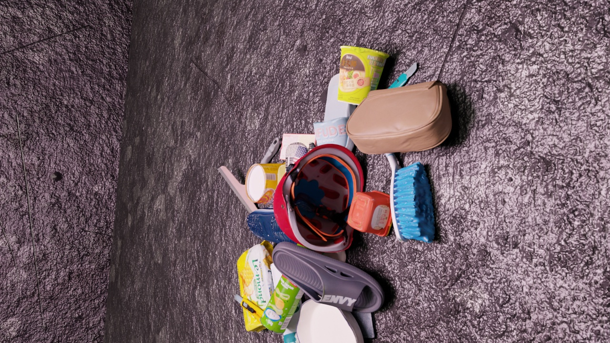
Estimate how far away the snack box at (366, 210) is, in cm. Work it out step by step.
Opposite edges: (375, 190), (375, 234)
True size ≈ 9.4 cm
Size in the image = 234 − 190 = 44 px
Focal length ≈ 440 px
Distance = focal length × true size ÷ size in the image = 440 × 9.4 ÷ 44 = 94.0 cm
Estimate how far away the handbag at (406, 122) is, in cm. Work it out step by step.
Opposite edges: (346, 128), (450, 112)
True size ≈ 21.0 cm
Size in the image = √((450 − 346)² + (128 − 112)²) = 105 px
Distance = focal length × true size ÷ size in the image = 440 × 21.0 ÷ 105 = 88.0 cm
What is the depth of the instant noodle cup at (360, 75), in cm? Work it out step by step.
Opposite edges: (358, 46), (358, 104)
True size ≈ 13.2 cm
Size in the image = 104 − 46 = 58 px
Distance = focal length × true size ÷ size in the image = 440 × 13.2 ÷ 58 = 100.1 cm
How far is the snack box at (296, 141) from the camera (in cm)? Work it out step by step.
Opposite edges: (281, 141), (315, 141)
True size ≈ 9.3 cm
Size in the image = 315 − 281 = 34 px
Distance = focal length × true size ÷ size in the image = 440 × 9.3 ÷ 34 = 120.4 cm
